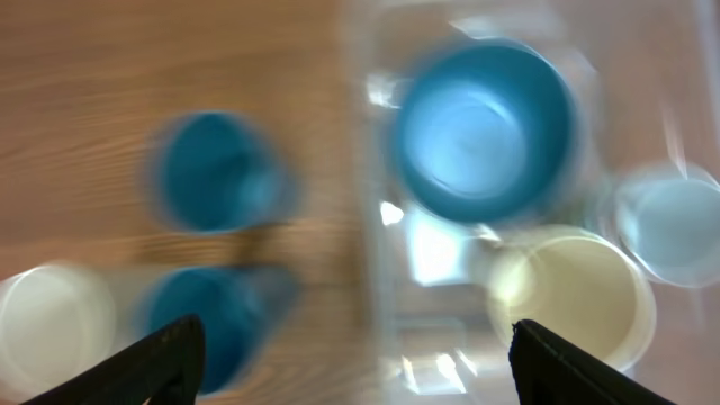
Camera-to-spot at pixel [556, 17] range? Answer in inches. 16.3 inches.
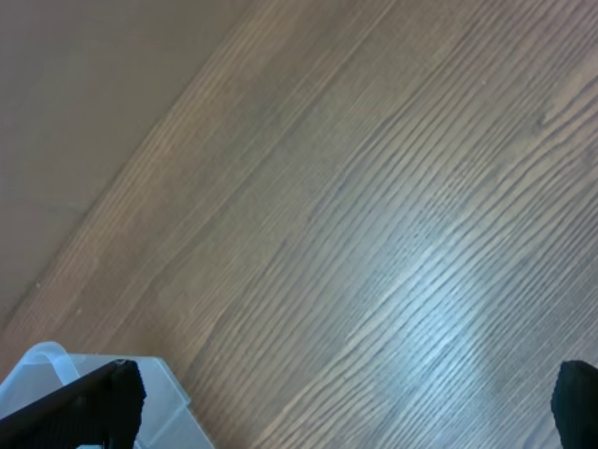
Camera-to-spot at pixel [117, 199] range? Answer in inches. 23.4 inches.
